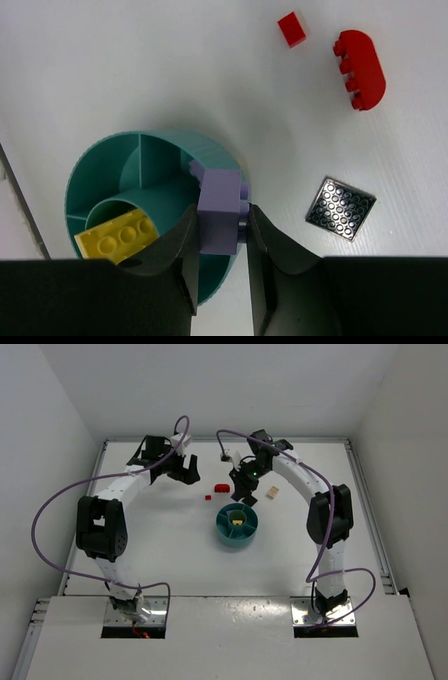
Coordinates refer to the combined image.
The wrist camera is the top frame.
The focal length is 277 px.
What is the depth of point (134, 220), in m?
0.210
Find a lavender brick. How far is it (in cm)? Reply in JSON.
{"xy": [218, 203], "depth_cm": 13.0}
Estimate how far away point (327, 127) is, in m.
0.251
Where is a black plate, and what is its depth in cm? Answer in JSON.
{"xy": [341, 208], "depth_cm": 25.9}
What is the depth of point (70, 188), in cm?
22.6
